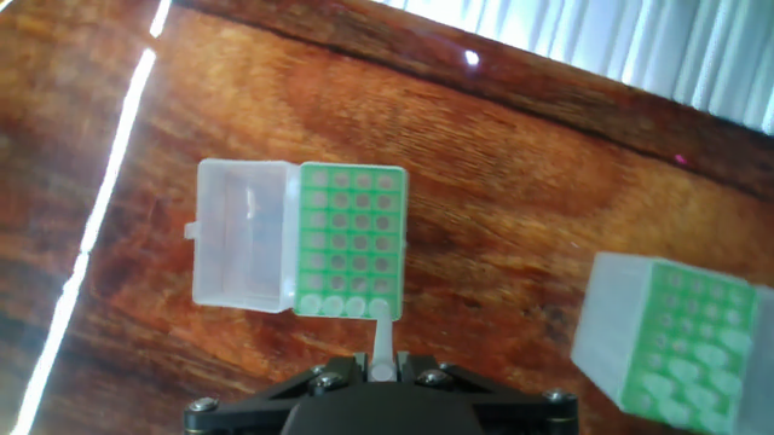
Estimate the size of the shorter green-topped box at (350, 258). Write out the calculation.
True size ≈ 12.2 cm
Opposite edges: (347, 316), (355, 164)
Apparent size = √((355 − 347)² + (316 − 164)²) = 152 px
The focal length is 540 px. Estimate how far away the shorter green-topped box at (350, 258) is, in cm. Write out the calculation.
Distance = focal length × true size / apparent size = 540 × 12.2 / 152 = 43.3 cm
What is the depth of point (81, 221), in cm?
57.1
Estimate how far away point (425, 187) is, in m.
0.579
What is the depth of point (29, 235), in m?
0.570
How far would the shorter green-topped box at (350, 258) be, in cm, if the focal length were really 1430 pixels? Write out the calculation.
Distance = focal length × true size / apparent size = 1430 × 12.2 / 152 = 114.8 cm
